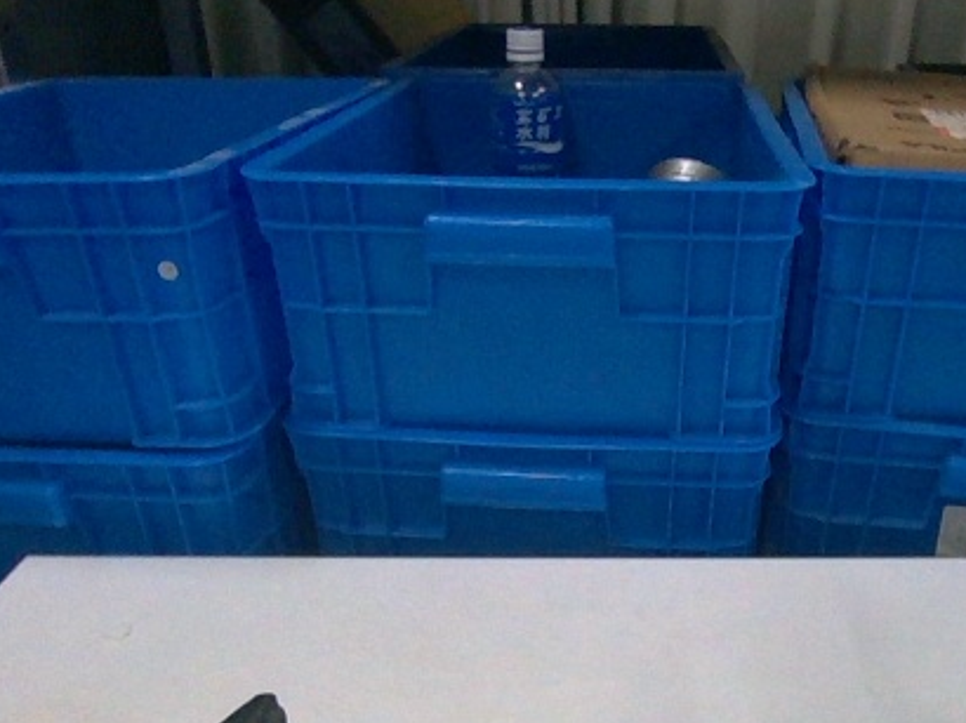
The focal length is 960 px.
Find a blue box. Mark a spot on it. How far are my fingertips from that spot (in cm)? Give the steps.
Where the fingertips would meet: pixel (684, 707), depth ~ 10.0 cm
Blue box: pixel (594, 302), depth ~ 54.6 cm
Forward = object depth - fingertip depth = 54.6 - 10.0 = 44.6 cm
Right of the fingertips ~ -1.3 cm
Down from the fingertips ~ -13.2 cm
Total distance = sqrt(forward**2 + right**2 + down**2) = sqrt(44.6**2 + (-1.3)**2 + (-13.2)**2) = 46.5 cm
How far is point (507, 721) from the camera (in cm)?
45.6
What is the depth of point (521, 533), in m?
0.63
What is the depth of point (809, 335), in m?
0.61
